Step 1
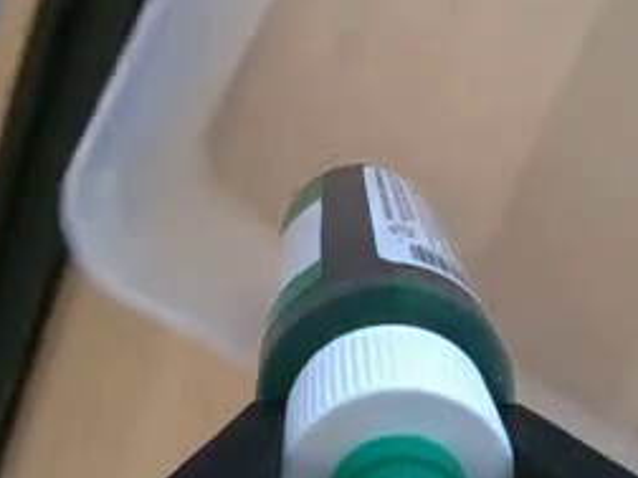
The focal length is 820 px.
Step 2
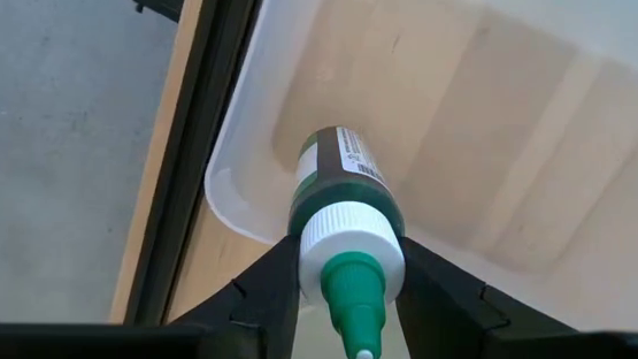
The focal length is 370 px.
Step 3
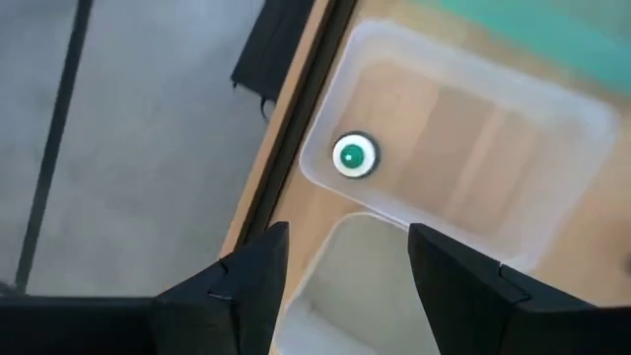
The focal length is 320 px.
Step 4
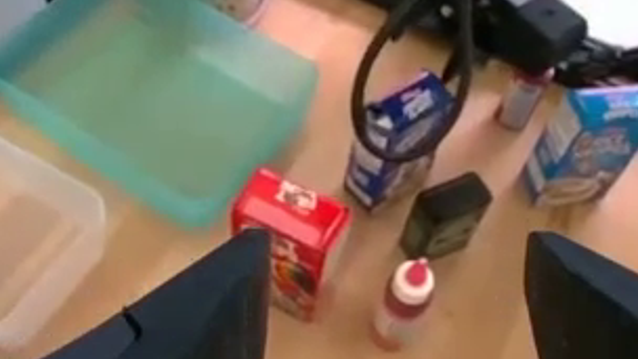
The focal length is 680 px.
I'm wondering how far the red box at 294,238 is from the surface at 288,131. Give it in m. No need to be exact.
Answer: 0.20
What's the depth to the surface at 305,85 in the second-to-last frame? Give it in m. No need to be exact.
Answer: 0.29
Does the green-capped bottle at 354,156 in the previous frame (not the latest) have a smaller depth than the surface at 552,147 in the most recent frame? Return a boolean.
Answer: true
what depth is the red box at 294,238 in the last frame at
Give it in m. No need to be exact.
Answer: 0.46
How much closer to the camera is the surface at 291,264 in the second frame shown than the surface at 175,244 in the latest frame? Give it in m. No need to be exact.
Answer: 0.50
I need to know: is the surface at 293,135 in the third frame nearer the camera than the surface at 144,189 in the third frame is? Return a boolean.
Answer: true
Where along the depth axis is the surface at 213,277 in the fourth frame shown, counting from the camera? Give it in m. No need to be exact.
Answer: 0.09
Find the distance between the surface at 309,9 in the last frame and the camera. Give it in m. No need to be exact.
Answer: 0.76
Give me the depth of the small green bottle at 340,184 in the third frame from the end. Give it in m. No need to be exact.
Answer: 0.10
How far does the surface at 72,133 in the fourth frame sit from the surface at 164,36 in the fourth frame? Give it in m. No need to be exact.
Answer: 0.16
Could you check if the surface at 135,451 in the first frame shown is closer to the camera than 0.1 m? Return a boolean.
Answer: false
